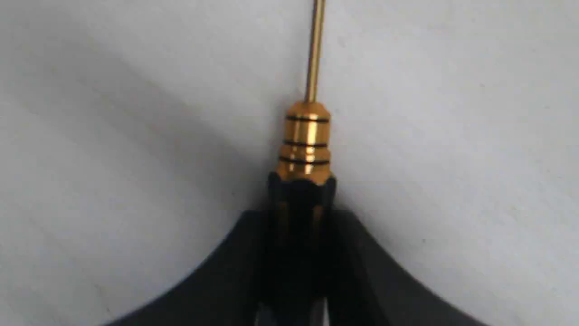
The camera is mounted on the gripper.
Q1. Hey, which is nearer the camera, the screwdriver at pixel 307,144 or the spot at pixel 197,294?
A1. spot at pixel 197,294

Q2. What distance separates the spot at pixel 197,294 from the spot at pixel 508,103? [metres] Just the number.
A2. 0.100

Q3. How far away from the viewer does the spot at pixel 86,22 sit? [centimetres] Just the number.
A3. 10.7

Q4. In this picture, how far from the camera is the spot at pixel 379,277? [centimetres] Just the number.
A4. 8.0

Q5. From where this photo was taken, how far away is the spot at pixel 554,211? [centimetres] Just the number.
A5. 12.5

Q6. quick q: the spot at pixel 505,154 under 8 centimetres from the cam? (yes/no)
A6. no

